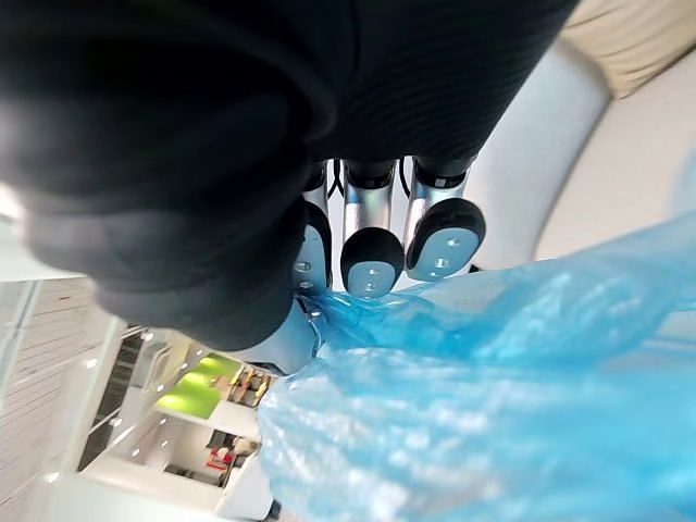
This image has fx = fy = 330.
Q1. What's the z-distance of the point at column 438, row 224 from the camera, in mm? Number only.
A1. 106

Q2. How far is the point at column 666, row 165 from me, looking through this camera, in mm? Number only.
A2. 426

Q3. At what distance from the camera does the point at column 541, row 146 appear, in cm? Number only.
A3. 63.3

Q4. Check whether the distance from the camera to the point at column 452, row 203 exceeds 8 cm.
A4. Yes.

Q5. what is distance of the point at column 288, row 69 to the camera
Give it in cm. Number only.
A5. 4.6

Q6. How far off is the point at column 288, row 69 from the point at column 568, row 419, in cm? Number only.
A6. 15.2

